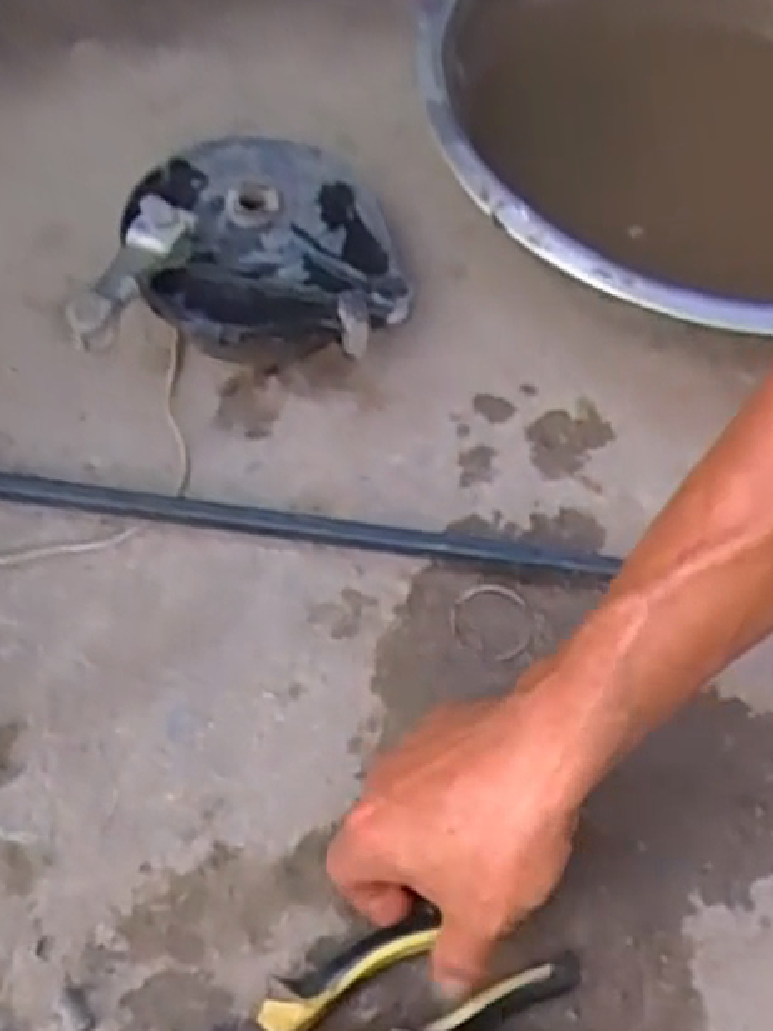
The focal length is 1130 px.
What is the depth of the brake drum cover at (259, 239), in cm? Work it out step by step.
Opposite edges: (96, 280), (409, 313)
Actual size ~ 18.1 cm
Size in the image = sqrt((409 - 96)**2 + (313 - 280)**2) = 315 px
Depth = focal length * actual size / size in the image = 1130 * 18.1 / 315 = 64.9 cm
